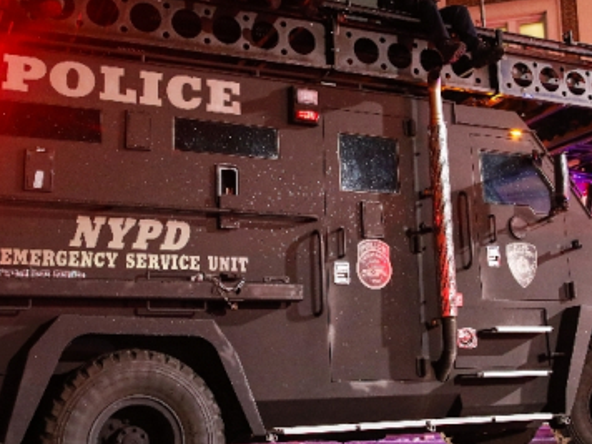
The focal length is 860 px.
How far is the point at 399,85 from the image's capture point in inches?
278

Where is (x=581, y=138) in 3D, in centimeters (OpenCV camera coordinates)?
(292, -85, 876)

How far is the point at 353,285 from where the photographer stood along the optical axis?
6424 mm

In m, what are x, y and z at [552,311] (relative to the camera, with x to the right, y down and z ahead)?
(2.15, 0.75, 7.22)

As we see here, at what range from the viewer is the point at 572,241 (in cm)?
746

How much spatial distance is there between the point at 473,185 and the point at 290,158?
5.57ft

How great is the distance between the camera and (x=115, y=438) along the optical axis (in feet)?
18.1

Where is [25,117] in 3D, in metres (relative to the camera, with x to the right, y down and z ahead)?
(-1.76, -0.69, 5.69)

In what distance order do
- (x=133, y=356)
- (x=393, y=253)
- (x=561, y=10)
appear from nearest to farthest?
1. (x=133, y=356)
2. (x=393, y=253)
3. (x=561, y=10)

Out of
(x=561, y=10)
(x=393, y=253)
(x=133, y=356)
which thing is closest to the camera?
(x=133, y=356)

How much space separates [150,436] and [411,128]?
10.3 ft

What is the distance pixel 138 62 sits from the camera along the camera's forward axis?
607cm

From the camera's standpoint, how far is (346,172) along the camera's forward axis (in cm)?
661

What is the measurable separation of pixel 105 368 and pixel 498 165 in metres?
3.72

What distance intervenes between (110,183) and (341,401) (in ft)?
7.35

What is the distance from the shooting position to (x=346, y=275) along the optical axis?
6412 millimetres

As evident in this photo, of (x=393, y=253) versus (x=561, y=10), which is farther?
(x=561, y=10)

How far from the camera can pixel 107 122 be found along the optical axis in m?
5.87

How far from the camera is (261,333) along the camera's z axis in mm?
6003

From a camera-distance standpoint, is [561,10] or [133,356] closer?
[133,356]

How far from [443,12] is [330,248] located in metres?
2.43

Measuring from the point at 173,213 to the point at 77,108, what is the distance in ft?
3.12

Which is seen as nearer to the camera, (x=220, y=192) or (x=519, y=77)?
(x=220, y=192)
